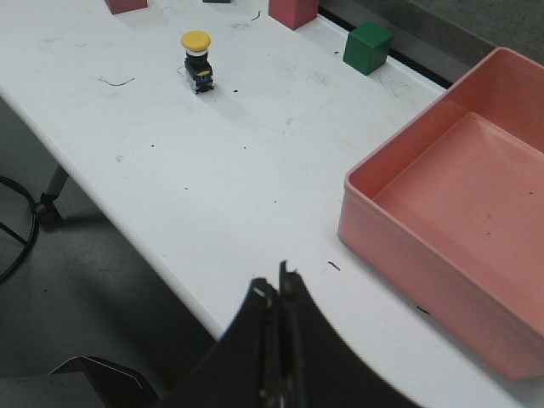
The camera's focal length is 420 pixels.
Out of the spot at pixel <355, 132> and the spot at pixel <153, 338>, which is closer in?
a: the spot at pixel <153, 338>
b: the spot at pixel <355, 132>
b: the spot at pixel <355, 132>
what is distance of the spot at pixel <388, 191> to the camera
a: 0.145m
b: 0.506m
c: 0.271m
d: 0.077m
b: 0.506m
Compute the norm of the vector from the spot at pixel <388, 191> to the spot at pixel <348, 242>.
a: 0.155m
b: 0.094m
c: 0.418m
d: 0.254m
b: 0.094m
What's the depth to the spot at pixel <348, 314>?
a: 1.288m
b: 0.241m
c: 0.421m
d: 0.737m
c: 0.421m
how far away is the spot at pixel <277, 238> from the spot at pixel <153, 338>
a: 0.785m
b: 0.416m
a: 0.785m
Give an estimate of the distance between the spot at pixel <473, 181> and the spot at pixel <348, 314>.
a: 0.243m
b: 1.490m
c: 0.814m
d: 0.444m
a: 0.243m
